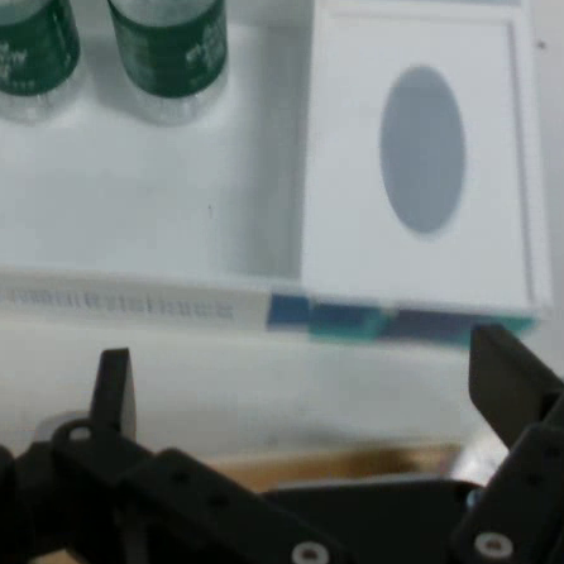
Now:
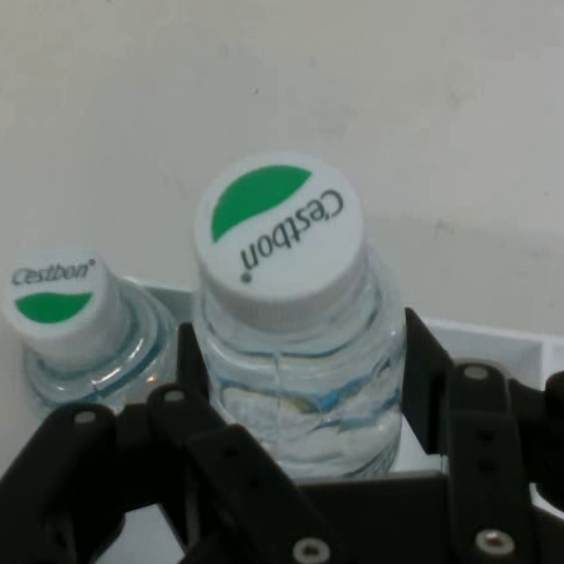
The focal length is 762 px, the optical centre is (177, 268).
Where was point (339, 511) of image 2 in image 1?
on the gripper
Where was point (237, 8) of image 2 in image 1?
out of view
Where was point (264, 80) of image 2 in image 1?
out of view
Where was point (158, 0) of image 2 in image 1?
out of view
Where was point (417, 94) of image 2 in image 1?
out of view
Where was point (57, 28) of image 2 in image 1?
out of view
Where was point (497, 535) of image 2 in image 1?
on the gripper
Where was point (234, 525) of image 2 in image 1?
on the gripper
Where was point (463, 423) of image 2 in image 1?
on the gripper
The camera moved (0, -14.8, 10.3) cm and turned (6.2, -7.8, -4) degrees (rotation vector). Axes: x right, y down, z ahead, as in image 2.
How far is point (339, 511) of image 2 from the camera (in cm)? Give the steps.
Same point in image 1: it moves with the camera, so can't triangulate
Depth by eye: about 11.2 cm
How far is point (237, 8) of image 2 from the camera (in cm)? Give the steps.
Same point in image 1: out of view, so can't triangulate
Depth by eye: about 49.4 cm
